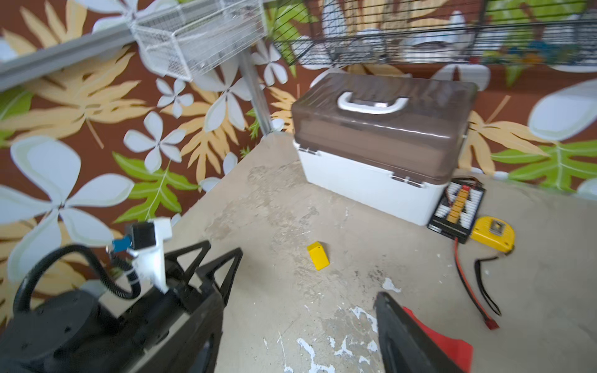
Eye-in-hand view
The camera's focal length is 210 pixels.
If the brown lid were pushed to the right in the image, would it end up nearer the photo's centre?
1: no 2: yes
1

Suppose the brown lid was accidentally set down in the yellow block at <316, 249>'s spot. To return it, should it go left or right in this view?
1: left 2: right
2

